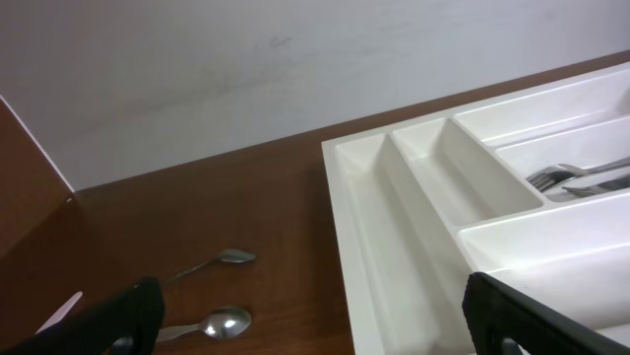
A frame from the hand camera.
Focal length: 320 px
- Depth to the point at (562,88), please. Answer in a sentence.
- As far as I can tell, the point at (562,88) is 0.411 m from the camera.
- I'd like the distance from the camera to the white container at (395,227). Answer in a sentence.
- The white container at (395,227) has a depth from the camera of 0.353 m.
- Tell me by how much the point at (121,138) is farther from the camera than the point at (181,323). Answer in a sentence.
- The depth gap between the point at (181,323) and the farther point at (121,138) is 0.291 m.
